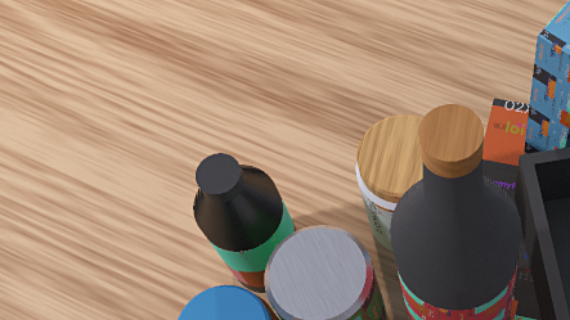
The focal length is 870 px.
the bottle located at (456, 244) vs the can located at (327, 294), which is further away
can
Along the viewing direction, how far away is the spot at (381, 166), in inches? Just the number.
23.9
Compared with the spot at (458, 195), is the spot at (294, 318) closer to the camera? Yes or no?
No
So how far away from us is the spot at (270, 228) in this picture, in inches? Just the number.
24.1
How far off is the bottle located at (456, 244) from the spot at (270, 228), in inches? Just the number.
7.4
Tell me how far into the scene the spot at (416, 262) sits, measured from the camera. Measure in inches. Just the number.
18.8
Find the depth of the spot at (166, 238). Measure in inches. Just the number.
29.1
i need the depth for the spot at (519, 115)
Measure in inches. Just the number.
28.6
